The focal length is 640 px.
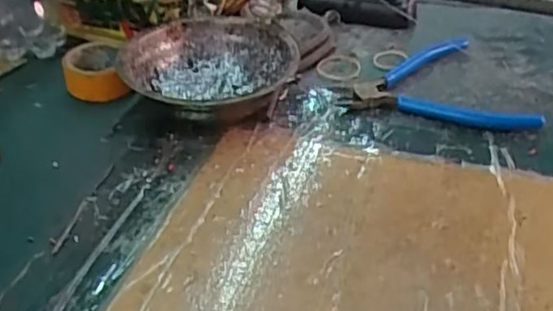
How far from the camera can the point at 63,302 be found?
32.7 centimetres

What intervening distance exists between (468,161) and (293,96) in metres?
0.14

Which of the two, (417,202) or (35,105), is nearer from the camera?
(417,202)

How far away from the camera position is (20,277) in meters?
0.34

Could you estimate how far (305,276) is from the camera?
33.5 cm

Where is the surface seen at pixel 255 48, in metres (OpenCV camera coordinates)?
(-0.016, -0.084, 0.503)

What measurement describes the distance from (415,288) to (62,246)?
0.19m

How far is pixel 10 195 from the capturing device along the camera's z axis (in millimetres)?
390

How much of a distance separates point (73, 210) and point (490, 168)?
0.26 m

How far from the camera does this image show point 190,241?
35.5 cm

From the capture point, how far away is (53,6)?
22.13 inches

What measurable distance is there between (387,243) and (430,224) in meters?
0.03

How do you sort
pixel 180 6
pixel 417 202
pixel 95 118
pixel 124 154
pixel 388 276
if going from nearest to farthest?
pixel 388 276
pixel 417 202
pixel 124 154
pixel 95 118
pixel 180 6

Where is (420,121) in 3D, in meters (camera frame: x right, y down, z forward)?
(0.104, -0.025, 0.463)

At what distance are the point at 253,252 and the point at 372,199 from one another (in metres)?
0.09

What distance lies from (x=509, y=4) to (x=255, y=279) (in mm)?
443

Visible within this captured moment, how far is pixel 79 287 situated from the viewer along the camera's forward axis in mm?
335

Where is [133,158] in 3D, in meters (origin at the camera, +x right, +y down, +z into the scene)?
(-0.095, 0.002, 0.427)

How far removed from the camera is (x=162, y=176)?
41.2cm

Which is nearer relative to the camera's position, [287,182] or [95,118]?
[287,182]

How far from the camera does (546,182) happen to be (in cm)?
40.3

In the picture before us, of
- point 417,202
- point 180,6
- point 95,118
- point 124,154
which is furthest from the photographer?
point 180,6

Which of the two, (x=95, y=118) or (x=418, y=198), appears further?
(x=95, y=118)
